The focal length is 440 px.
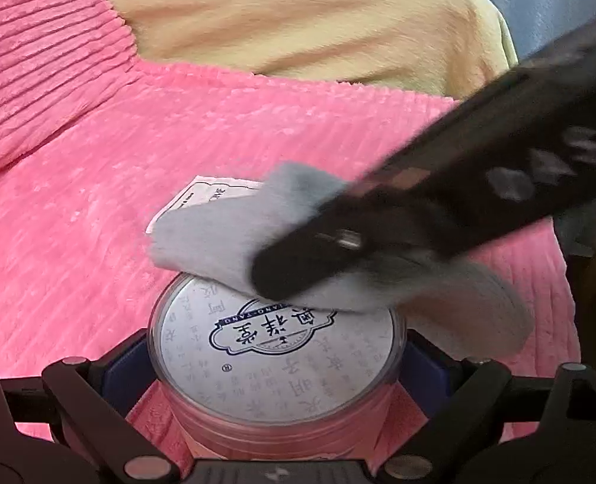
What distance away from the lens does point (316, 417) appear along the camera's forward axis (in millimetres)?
101

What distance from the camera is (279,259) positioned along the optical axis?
0.400 feet

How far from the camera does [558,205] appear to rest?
2.45 inches

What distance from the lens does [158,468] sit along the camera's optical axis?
61mm

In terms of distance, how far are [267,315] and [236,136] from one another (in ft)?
0.973

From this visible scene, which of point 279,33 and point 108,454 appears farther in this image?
point 279,33

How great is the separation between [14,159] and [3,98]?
0.066m

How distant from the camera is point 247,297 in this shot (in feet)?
0.426

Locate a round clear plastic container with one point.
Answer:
[279,364]

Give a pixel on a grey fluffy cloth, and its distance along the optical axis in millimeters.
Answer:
(214, 240), 137 millimeters

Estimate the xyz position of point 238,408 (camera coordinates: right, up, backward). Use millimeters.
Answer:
(-14, -41, -102)

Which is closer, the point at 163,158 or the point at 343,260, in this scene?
the point at 343,260

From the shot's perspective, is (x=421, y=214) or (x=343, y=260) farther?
(x=343, y=260)

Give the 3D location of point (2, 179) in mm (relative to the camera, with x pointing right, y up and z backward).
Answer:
(-281, 59, -351)

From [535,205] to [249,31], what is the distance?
1.789ft

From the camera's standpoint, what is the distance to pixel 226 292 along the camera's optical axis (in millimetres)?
133

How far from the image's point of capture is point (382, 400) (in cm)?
11.3

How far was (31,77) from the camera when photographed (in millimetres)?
395

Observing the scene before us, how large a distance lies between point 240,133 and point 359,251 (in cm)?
31.3
